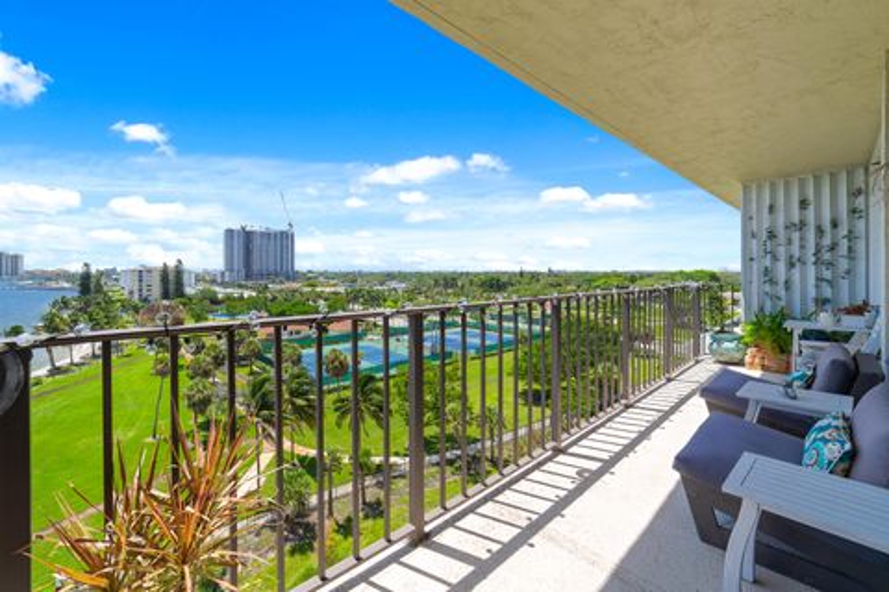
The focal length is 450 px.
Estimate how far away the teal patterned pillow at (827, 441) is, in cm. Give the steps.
Endpoints: (831, 414), (831, 474)
True size ~ 24.8 cm
Size in the image = 474 - 414 = 60 px
Depth = focal length * true size / size in the image = 450 * 24.8 / 60 = 186.0 cm
